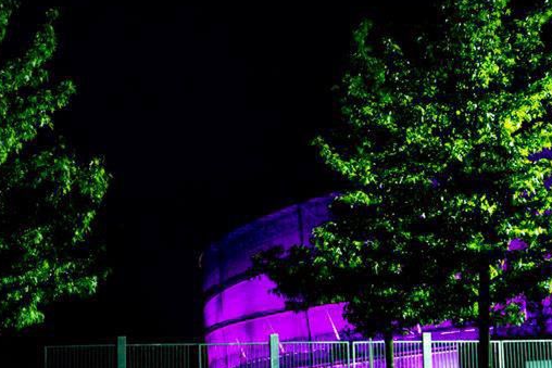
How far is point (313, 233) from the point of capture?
647 inches

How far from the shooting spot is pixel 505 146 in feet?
42.7

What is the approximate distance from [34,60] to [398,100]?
4823 mm

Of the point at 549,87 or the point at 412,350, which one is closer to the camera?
the point at 549,87

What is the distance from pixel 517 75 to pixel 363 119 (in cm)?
259

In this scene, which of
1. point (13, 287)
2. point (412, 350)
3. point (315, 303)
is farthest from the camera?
point (412, 350)

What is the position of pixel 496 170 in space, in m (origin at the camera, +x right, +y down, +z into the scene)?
(2.74, -0.16, 12.96)

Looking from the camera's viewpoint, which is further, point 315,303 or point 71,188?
point 315,303

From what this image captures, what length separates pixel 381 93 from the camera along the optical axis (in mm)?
14448

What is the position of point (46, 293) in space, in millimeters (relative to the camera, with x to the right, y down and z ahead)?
(-2989, 1428, 13342)

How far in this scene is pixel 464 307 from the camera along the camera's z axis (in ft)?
43.6

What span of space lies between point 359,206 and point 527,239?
311 centimetres

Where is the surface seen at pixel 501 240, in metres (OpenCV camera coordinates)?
(2.80, 0.70, 12.90)

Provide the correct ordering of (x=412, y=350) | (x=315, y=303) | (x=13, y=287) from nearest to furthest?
1. (x=13, y=287)
2. (x=315, y=303)
3. (x=412, y=350)

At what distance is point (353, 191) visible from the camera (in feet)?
51.8

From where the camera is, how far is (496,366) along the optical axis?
2738cm

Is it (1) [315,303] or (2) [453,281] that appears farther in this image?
(1) [315,303]

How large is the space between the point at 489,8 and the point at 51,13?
5.82 m

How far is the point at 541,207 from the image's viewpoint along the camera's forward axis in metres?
12.9

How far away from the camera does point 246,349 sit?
1293 inches

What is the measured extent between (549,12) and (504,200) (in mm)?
2544

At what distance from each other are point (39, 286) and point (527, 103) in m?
6.61

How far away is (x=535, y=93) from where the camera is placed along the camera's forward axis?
13094mm
